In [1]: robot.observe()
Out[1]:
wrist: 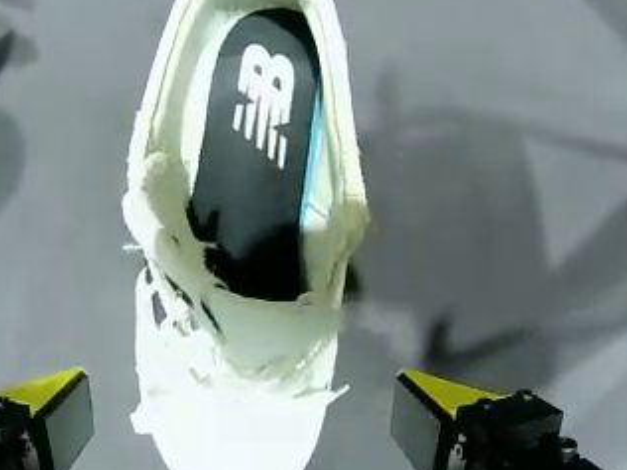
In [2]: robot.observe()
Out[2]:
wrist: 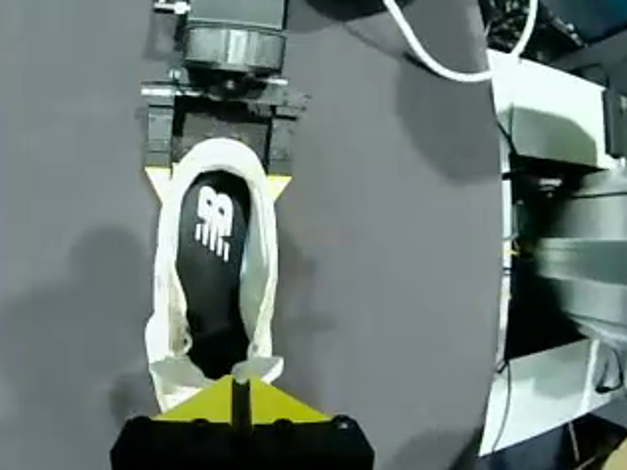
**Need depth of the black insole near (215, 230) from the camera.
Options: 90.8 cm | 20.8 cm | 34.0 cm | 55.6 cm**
34.0 cm

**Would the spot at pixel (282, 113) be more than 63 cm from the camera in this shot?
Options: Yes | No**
No

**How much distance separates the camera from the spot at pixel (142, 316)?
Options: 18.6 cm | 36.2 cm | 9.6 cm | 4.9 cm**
36.2 cm

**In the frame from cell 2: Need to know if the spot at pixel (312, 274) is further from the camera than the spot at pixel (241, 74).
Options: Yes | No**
Yes

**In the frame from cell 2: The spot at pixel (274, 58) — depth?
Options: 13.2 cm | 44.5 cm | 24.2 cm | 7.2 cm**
24.2 cm

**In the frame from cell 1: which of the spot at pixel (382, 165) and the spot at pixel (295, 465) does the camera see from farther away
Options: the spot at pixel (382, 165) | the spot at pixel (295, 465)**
the spot at pixel (382, 165)

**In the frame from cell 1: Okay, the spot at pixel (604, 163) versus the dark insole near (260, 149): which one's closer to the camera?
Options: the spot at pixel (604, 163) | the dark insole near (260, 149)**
the dark insole near (260, 149)

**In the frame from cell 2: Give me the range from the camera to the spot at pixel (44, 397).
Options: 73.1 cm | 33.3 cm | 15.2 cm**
33.3 cm

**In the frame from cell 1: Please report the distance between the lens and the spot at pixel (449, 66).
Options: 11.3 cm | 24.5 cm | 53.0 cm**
24.5 cm

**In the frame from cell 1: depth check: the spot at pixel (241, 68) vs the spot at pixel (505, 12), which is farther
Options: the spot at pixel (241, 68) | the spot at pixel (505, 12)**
the spot at pixel (505, 12)

